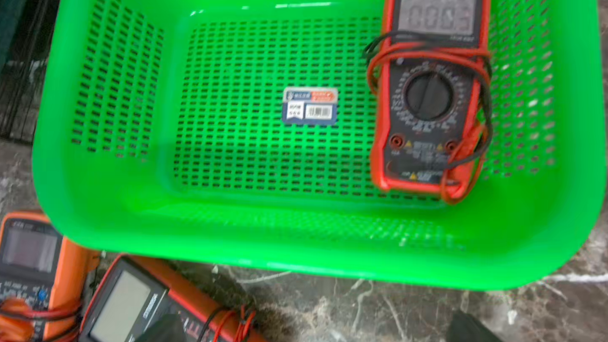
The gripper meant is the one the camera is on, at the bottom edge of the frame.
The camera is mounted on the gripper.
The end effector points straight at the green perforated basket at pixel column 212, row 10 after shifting 0.114 m left and 0.094 m up.
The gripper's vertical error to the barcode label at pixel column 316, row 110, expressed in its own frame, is 0.011 m up.
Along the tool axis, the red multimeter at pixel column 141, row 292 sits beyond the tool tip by 0.119 m.
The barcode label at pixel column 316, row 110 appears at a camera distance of 0.278 m.
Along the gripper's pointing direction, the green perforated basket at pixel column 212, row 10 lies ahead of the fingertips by 0.286 m.
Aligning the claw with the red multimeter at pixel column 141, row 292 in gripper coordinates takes 0.158 m left and 0.120 m down.
